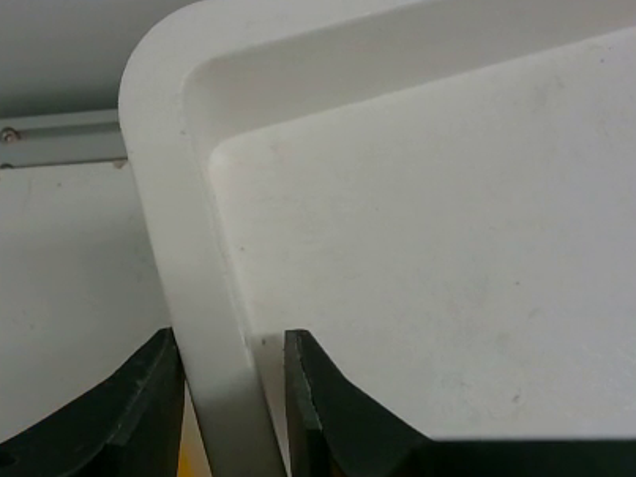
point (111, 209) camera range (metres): 0.41
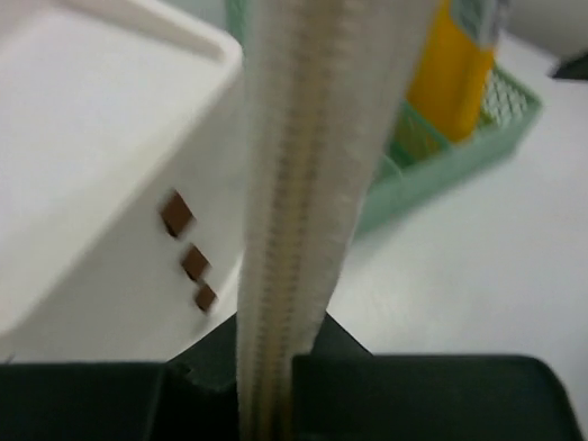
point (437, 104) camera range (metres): 0.51
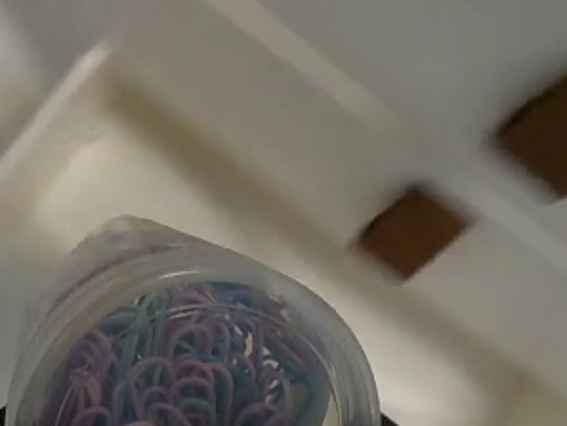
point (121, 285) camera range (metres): 0.12
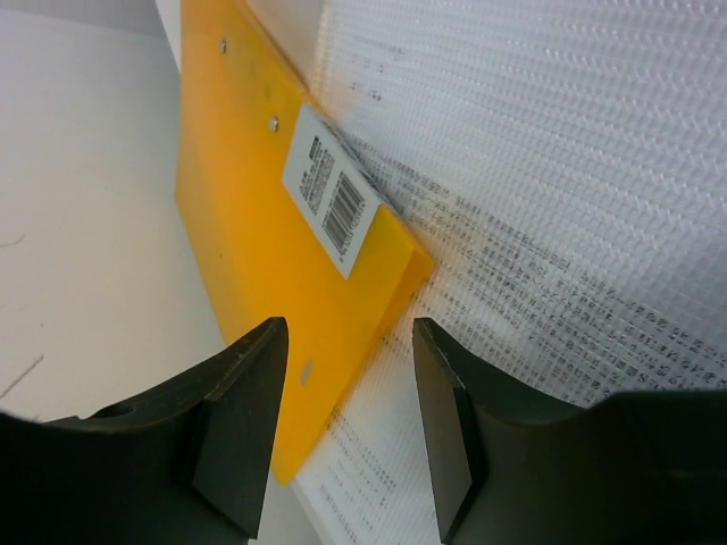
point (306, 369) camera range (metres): 0.23
